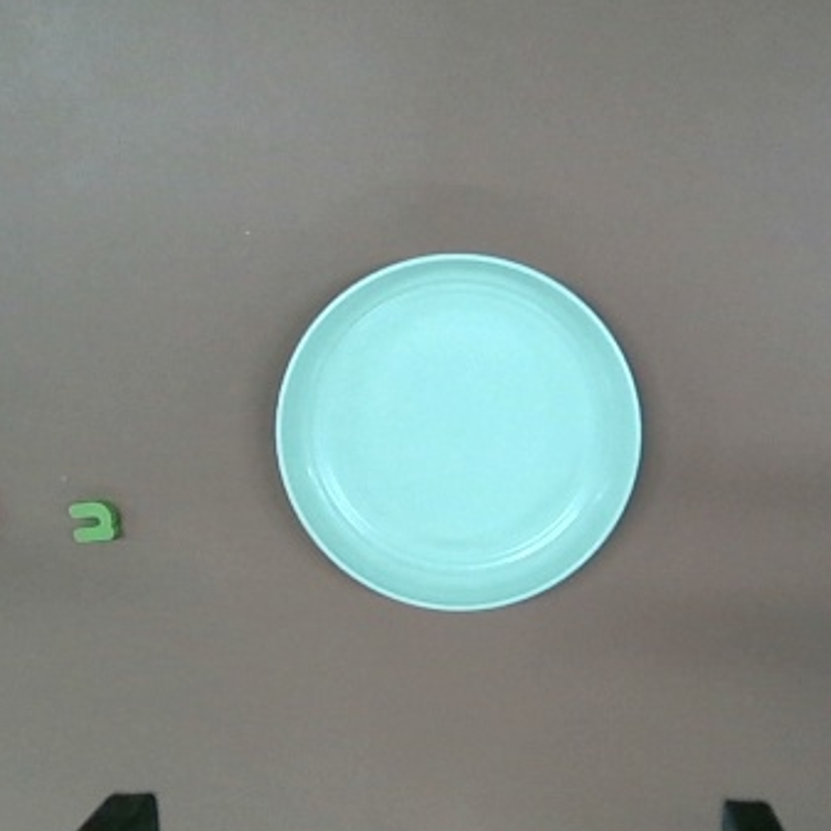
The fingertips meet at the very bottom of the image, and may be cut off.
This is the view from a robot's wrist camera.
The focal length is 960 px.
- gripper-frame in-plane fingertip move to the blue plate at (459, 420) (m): left 0.015; up 0.046
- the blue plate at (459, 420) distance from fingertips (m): 0.386
